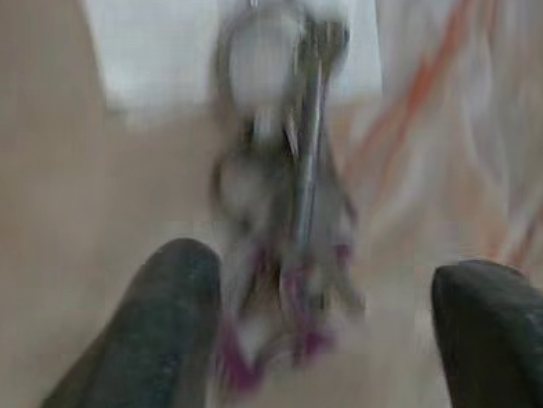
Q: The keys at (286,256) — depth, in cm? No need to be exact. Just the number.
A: 17
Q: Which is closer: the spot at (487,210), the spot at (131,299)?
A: spot at (131,299)
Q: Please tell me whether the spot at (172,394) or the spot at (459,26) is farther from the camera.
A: spot at (459,26)
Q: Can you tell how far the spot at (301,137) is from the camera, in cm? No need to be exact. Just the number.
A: 16
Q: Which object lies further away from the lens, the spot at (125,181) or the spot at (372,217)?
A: spot at (372,217)
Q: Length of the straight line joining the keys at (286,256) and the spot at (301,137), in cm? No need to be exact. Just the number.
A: 4
